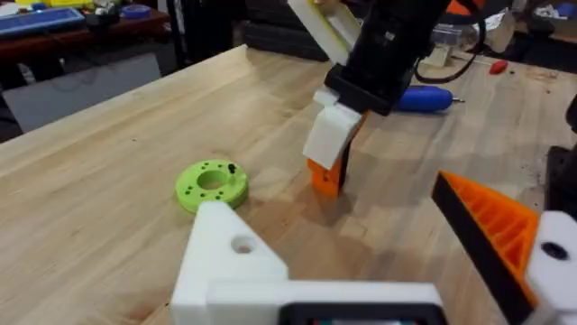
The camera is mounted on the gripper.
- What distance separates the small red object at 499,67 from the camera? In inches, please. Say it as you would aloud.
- Thirty inches.
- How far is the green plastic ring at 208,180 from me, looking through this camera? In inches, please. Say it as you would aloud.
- Seventeen inches.
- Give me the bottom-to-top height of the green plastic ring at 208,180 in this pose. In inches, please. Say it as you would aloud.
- One inch.
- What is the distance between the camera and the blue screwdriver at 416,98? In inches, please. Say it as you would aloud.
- Twenty-three inches.
